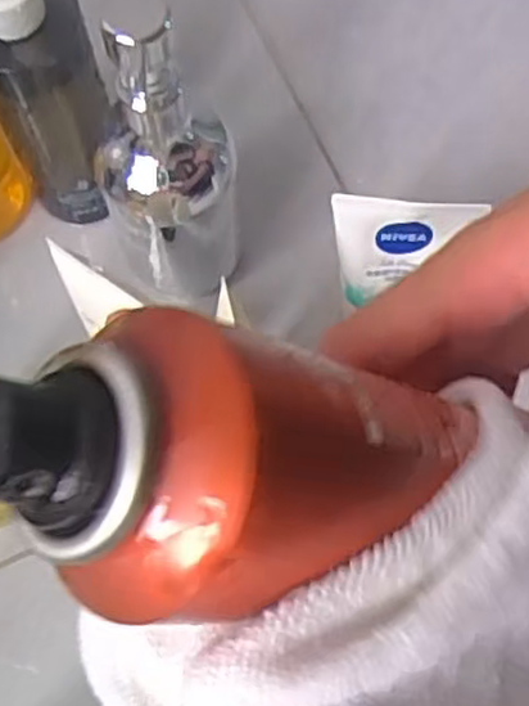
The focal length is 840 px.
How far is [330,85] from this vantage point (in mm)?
588

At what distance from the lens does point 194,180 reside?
1.446 ft

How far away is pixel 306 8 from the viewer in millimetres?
599

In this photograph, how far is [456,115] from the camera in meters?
0.589

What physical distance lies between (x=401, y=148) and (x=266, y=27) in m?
0.122

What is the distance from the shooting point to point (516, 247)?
0.207 m

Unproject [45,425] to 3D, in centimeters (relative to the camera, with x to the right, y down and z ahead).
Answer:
(-2.9, 1.0, 11.4)

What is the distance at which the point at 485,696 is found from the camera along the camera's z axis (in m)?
0.152

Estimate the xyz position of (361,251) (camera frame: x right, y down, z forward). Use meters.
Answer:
(0.050, -0.051, 0.442)

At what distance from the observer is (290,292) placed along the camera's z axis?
0.550m

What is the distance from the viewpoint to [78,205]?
0.530 meters

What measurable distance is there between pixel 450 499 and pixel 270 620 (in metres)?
0.042

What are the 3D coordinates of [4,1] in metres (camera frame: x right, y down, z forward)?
(-0.117, -0.156, 0.407)

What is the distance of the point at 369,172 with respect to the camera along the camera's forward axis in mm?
574
